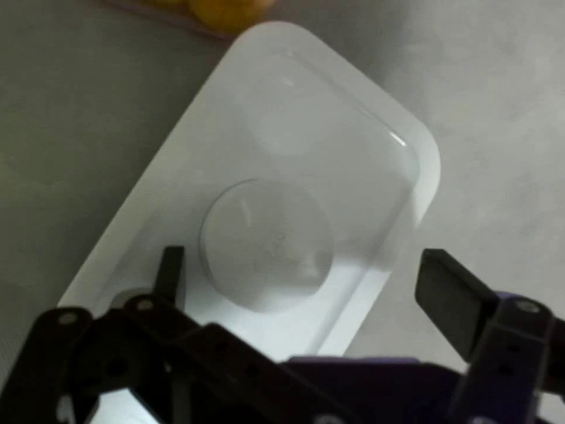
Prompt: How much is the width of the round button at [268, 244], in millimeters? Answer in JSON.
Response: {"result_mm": 56}

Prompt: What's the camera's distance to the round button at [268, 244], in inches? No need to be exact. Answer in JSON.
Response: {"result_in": 7}

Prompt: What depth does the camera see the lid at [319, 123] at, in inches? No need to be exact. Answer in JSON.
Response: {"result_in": 7}

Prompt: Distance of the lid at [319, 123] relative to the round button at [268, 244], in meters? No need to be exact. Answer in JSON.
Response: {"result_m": 0.06}

